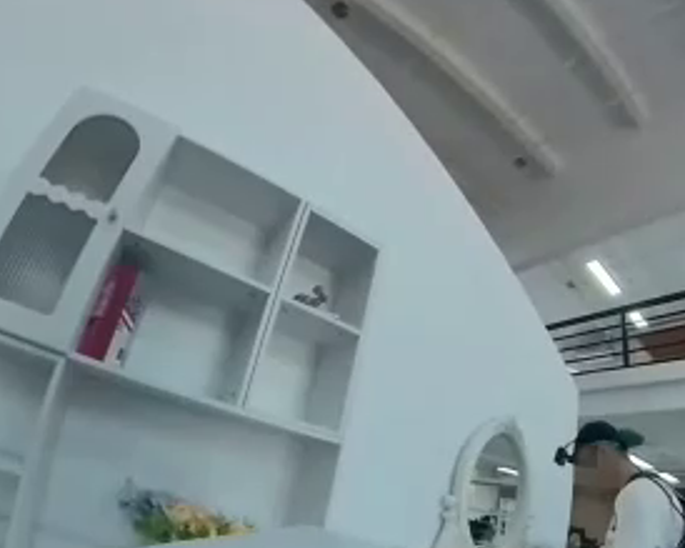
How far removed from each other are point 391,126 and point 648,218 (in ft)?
15.562

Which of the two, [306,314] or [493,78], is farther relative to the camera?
[493,78]

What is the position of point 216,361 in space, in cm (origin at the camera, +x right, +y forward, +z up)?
(-39.8, 112.8, -26.2)

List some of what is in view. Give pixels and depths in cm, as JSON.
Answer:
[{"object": "red book", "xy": [113, 309], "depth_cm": 87.4}]

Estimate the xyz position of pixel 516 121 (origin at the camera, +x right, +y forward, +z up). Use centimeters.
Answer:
(242.5, 522.1, 227.2)

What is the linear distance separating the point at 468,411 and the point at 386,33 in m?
4.718

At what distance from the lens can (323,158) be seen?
167.0 centimetres

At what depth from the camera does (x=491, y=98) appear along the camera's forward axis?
5040 millimetres

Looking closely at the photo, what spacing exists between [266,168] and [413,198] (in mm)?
775

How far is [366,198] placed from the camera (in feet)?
5.659

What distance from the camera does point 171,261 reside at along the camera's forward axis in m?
0.988

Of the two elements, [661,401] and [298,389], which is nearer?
[298,389]

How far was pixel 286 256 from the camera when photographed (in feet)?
3.622

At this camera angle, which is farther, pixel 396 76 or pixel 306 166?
pixel 396 76

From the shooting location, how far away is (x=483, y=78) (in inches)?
197.32

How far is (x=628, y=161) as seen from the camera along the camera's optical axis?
4.887 metres

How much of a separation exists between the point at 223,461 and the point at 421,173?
1687 millimetres

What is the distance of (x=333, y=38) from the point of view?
6.793ft
